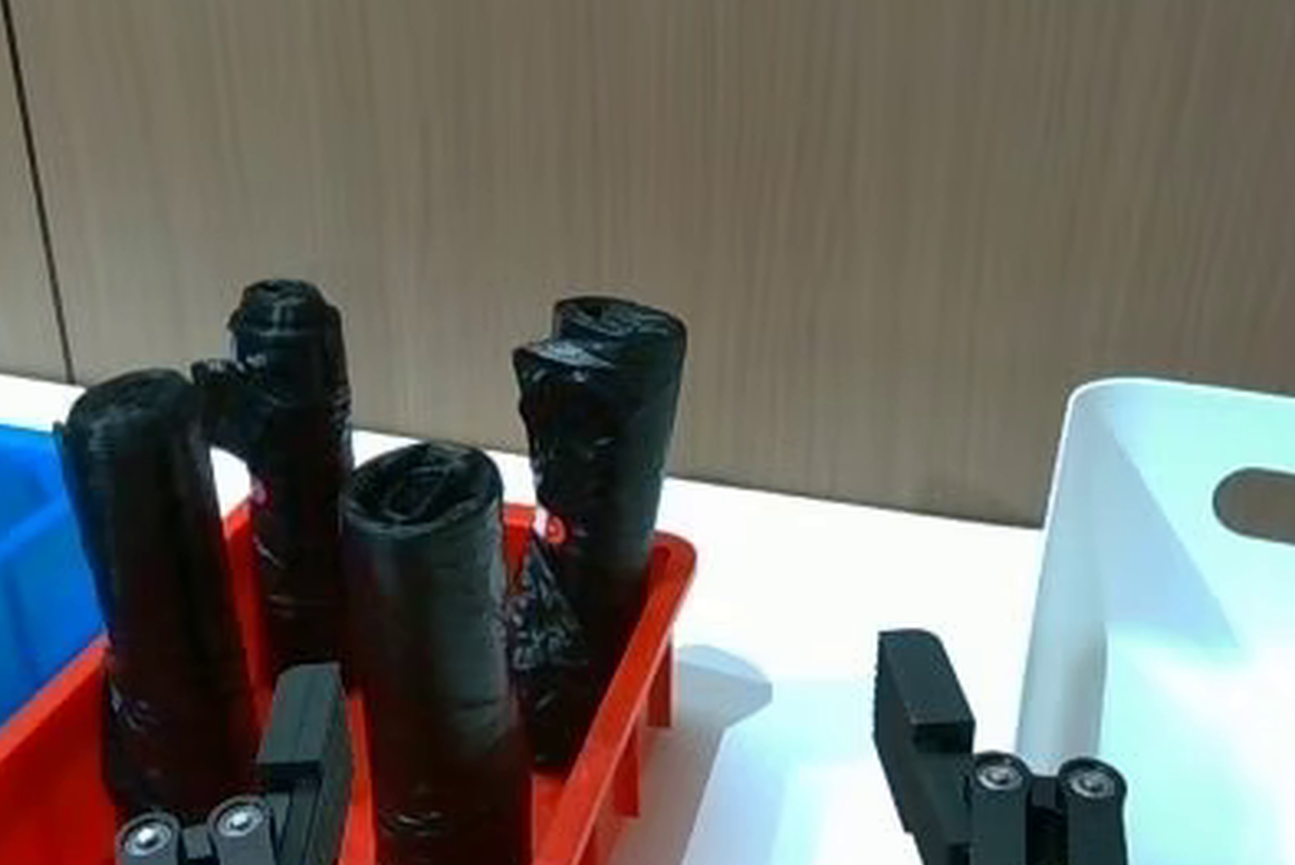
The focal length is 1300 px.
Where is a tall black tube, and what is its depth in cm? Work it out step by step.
Pixel: (425, 501)
Edges: (369, 721), (513, 708)
Size in pixels = √((513 − 369)² + (721 − 708)²) = 145 px
True size ≈ 3.8 cm
Distance from the camera = focal length × true size / size in pixels = 1300 × 3.8 / 145 = 34.1 cm
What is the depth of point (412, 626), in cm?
31.9
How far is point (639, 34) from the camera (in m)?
0.582
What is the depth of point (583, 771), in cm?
36.3
